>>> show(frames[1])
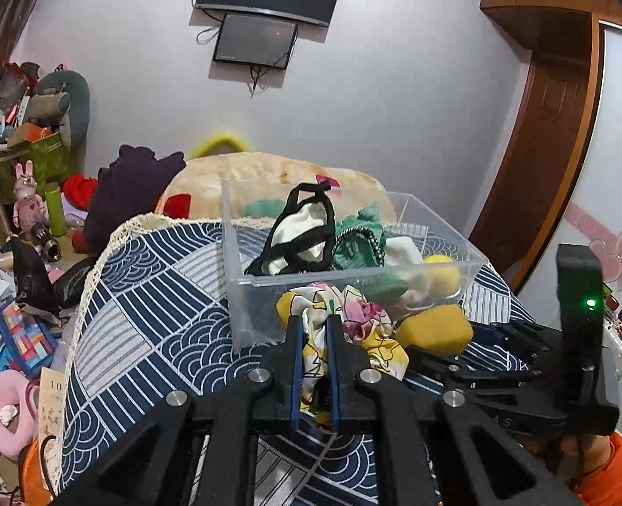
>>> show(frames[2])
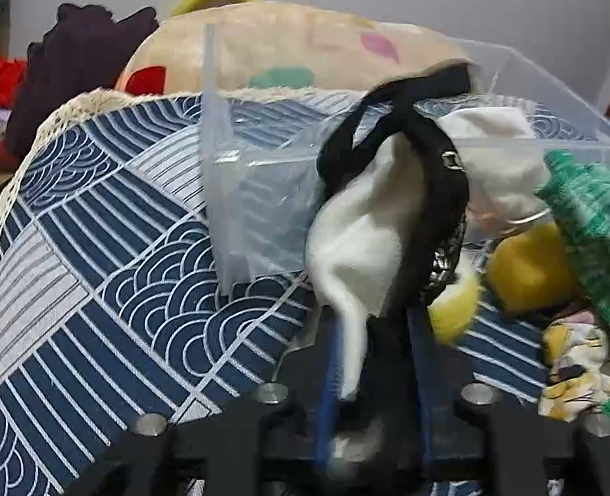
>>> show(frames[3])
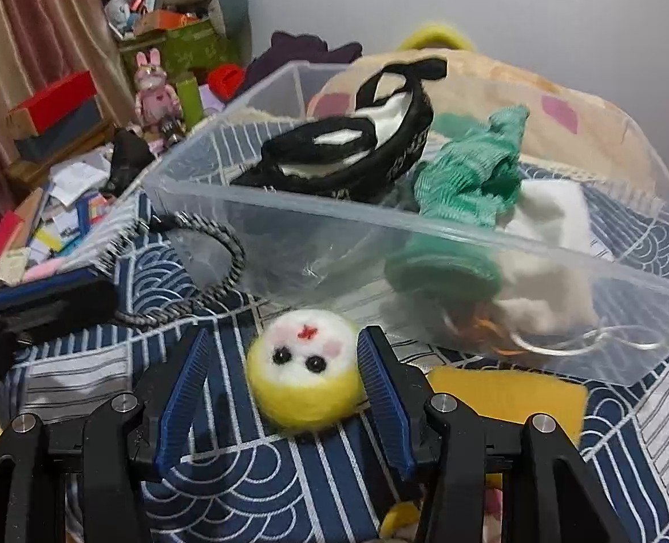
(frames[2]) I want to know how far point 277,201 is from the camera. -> ~154 mm
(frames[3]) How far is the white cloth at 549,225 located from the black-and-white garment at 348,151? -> ~96 mm
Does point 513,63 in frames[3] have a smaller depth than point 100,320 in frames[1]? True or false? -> false
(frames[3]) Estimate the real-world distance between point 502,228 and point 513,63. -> ~1409 mm
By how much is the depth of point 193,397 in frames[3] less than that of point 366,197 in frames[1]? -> 247 mm
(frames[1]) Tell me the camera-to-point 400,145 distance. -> ~1649 mm
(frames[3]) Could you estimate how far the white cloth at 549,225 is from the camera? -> ~135 mm
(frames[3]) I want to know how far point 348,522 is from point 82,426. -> ~95 mm
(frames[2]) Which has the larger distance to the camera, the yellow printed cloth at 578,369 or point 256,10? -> point 256,10
